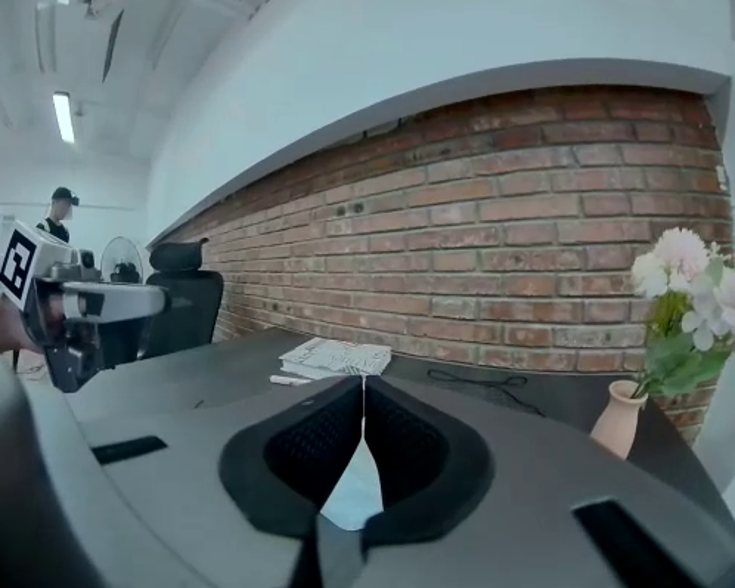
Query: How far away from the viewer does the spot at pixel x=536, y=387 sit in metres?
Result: 0.394
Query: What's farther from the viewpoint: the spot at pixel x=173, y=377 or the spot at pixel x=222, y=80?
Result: spot at pixel x=222, y=80
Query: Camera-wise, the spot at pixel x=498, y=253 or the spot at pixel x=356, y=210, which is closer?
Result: spot at pixel x=498, y=253
